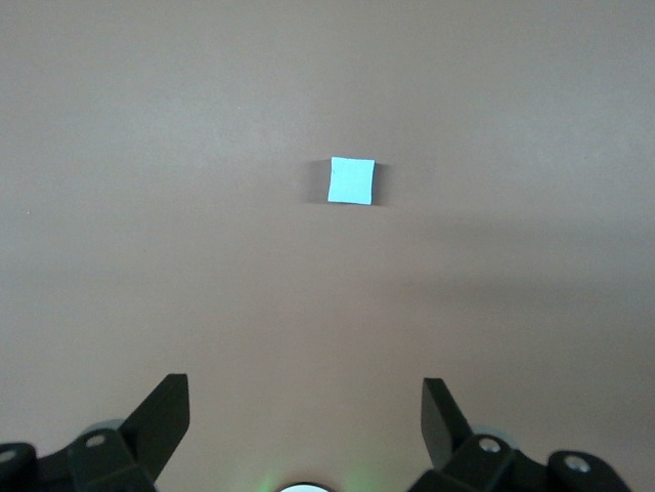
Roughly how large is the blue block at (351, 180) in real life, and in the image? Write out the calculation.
Physical span: about 5.7 cm
Endpoints: (349, 202), (353, 159)
Span in pixels = sqrt((353 - 349)^2 + (202 - 159)^2) = 43 px
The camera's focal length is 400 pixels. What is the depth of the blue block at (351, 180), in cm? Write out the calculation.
Depth = focal length * physical span / span in pixels = 400 * 5.7 / 43 = 53.0 cm
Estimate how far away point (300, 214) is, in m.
0.608
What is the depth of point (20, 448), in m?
0.101
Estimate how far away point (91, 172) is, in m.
0.613
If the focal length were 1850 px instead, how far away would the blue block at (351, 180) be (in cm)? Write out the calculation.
Depth = focal length * physical span / span in pixels = 1850 * 5.7 / 43 = 245.2 cm
